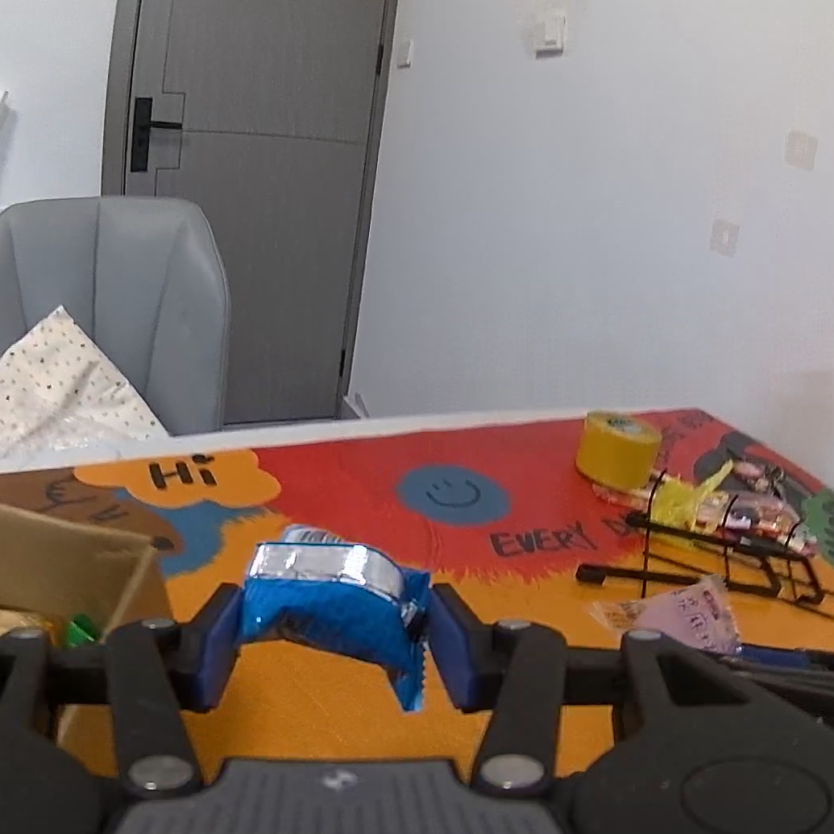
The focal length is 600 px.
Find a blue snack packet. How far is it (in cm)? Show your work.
Pixel: (332, 610)
Edge pixels: (329, 652), (371, 547)
Size in the image = √((371 − 329)² + (652 − 547)²) = 113 px
Physical size ≈ 2.9 cm
Distance = focal length × physical size ÷ size in the image = 600 × 2.9 ÷ 113 = 15.4 cm
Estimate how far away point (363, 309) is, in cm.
206.8
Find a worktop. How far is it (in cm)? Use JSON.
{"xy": [424, 738], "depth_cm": 28.3}
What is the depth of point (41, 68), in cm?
133.9
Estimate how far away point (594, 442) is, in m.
0.540
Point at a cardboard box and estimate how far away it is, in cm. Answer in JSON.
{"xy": [22, 553], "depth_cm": 24.7}
